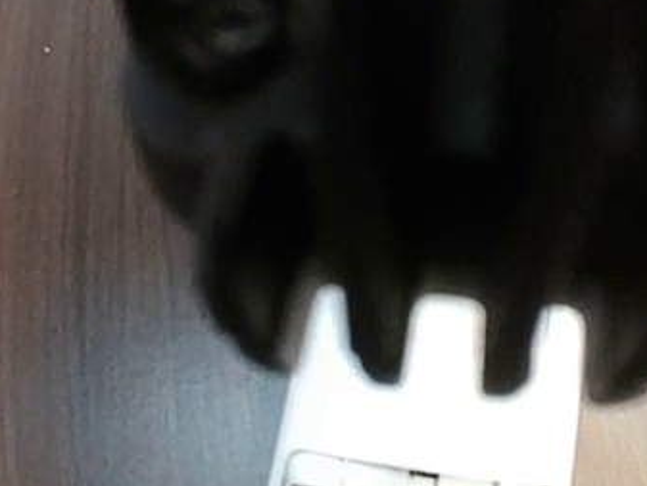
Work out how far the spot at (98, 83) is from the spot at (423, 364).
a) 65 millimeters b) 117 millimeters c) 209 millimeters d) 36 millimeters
b) 117 millimeters
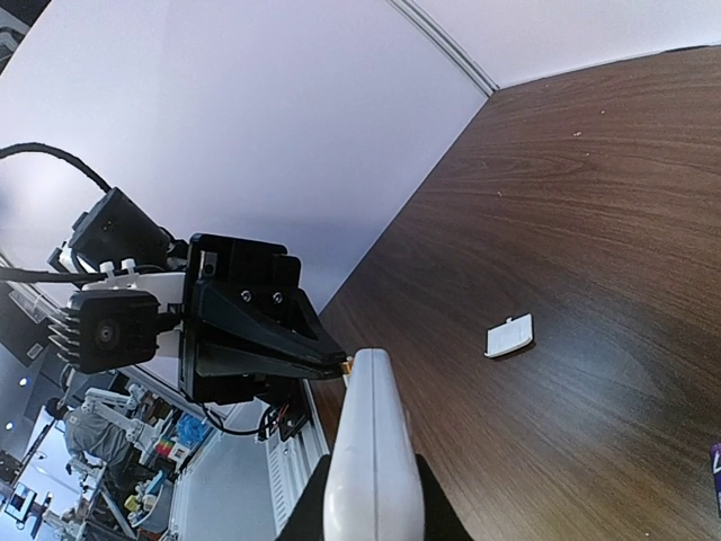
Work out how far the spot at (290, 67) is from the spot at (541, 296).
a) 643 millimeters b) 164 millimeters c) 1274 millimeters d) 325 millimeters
a) 643 millimeters
